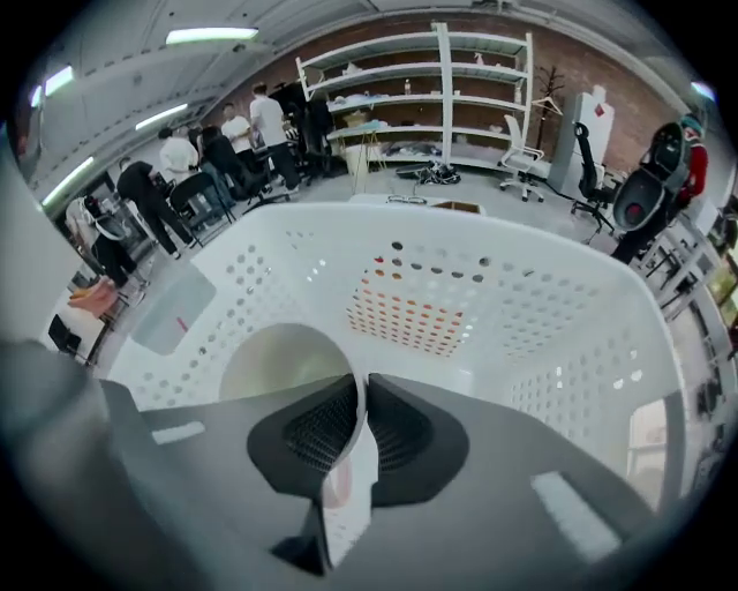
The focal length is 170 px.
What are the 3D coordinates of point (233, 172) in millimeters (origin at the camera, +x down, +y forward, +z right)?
(-1164, 1287, -1331)

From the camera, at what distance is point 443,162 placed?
1.963m

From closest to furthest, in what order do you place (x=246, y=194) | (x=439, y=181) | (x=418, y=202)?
(x=418, y=202)
(x=246, y=194)
(x=439, y=181)

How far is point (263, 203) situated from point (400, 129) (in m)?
2.090

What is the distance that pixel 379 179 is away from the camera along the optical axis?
6.621ft

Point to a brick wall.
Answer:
(564,65)

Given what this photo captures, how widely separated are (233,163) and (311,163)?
152.1 centimetres

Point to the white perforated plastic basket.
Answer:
(542,301)

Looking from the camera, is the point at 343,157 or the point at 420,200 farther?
the point at 343,157

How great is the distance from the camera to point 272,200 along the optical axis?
1.889 metres

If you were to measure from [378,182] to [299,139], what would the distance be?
1731 mm

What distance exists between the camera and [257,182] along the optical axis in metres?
1.489

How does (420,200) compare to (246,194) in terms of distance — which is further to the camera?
(246,194)

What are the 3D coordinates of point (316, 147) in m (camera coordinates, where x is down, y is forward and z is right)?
(-2.058, 2.061, -0.731)

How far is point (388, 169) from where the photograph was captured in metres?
2.261

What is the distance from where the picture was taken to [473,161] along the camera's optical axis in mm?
1925

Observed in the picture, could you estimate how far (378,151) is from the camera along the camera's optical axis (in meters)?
2.285

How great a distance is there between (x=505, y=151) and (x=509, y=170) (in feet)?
1.909

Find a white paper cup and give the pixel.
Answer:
(273, 360)

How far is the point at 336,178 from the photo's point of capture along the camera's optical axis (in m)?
2.420
